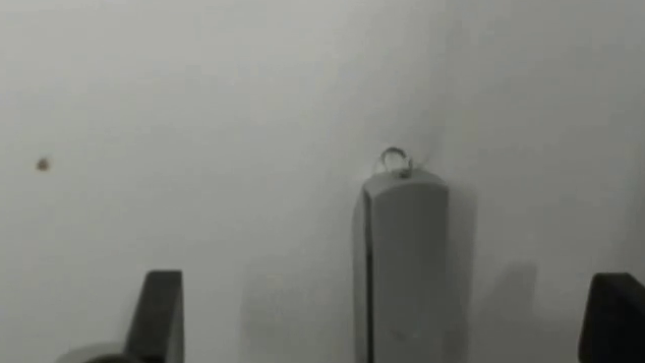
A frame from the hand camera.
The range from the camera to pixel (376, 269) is 170 mm.
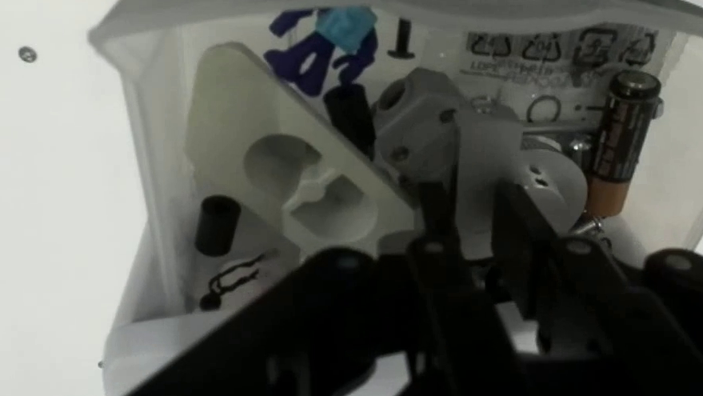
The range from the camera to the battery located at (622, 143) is 172 mm.
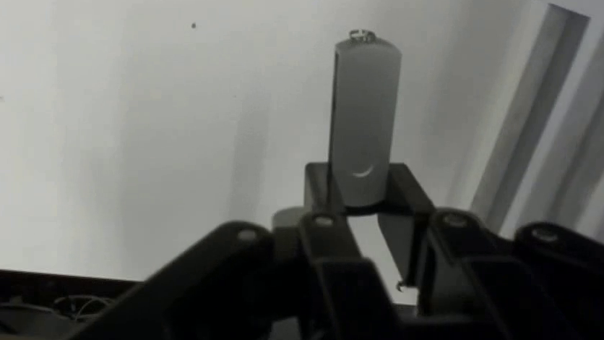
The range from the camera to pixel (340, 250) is 115 mm.
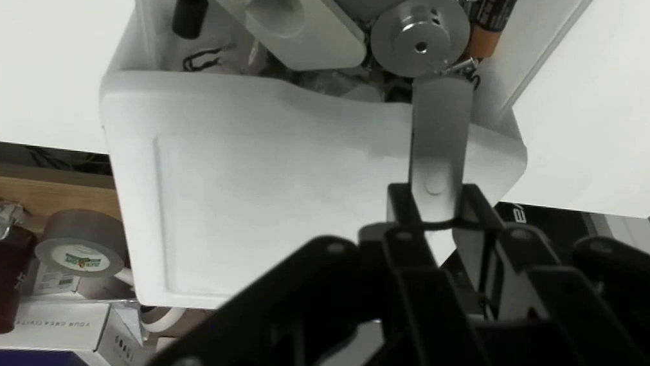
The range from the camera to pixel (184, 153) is 199 mm.
